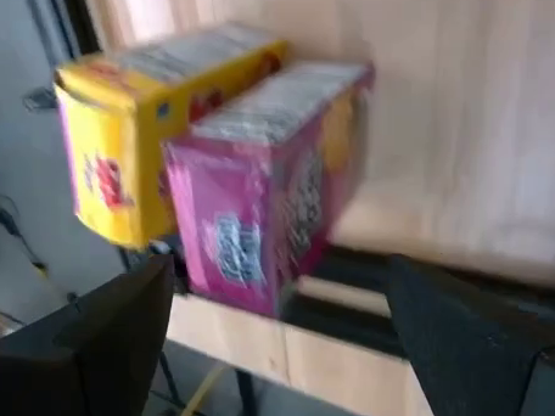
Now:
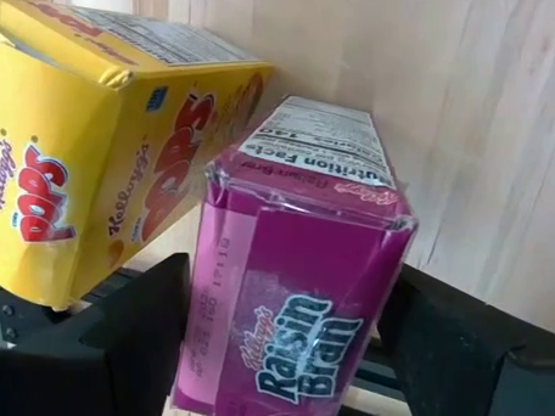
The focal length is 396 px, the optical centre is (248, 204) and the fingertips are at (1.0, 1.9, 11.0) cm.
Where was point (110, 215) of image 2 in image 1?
[157, 185]
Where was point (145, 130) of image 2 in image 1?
[161, 131]
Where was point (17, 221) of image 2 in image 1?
[102, 198]
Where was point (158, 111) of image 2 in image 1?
[168, 116]
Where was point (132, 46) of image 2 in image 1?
[145, 75]
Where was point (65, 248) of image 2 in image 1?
[131, 209]
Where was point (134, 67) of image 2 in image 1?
[138, 98]
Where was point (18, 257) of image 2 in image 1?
[109, 218]
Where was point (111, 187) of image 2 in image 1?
[150, 169]
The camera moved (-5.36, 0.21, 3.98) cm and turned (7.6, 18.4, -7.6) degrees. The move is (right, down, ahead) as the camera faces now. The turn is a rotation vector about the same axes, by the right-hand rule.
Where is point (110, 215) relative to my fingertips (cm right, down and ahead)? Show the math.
In image 1: (157, 185)
Lens distortion: small
Corrected for the turn = (157, 185) rotated by (-7.6, -18.4, 7.6) degrees = (7, 216)
Parallax in x = 7 - 110 = -103 px
Pixels from centre = 7 - 248 = -241 px
Depth = (focal length * move right - pixels from centre * move ahead) / parallax = (396 * (-5.36) - (-241) * 3.98) / (-103) = (-2122.56 - (-959.18)) / (-103) = -1163.38 / (-103) = 11.3 cm
Right of the camera = (x - centre x) * depth / focal length = (110 - 248) * 11.3 / 396 = -3.9 cm
Down from the camera = (y - centre y) * depth / focal length = (215 - 204) * 11.3 / 396 = 0.3 cm
From the fingertips = (right, down, depth) - fingertips = (-3.9, 0.3, 11.3) - (1.0, 1.9, 11.0) = (-4.9, -1.6, 0.3) cm
Is that point where the fingertips would close? maybe
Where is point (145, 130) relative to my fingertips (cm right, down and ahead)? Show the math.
In image 1: (161, 131)
Lens distortion: small
Corrected for the turn = (161, 131) rotated by (-7.6, -18.4, 7.6) degrees = (24, 158)
Parallax in x = 24 - 145 = -121 px
Pixels from centre = 24 - 248 = -224 px
Depth = (focal length * move right - pixels from centre * move ahead) / parallax = (396 * (-5.36) - (-224) * 3.98) / (-121) = (-2122.56 - (-891.52)) / (-121) = -1231.04 / (-121) = 10.2 cm
Right of the camera = (x - centre x) * depth / focal length = (145 - 248) * 10.2 / 396 = -2.7 cm
Down from the camera = (y - centre y) * depth / focal length = (130 - 204) * 10.2 / 396 = -1.9 cm
From the fingertips = (right, down, depth) - fingertips = (-2.7, -1.9, 10.2) - (1.0, 1.9, 11.0) = (-3.7, -3.8, -0.8) cm
Is that point where the fingertips would close? no
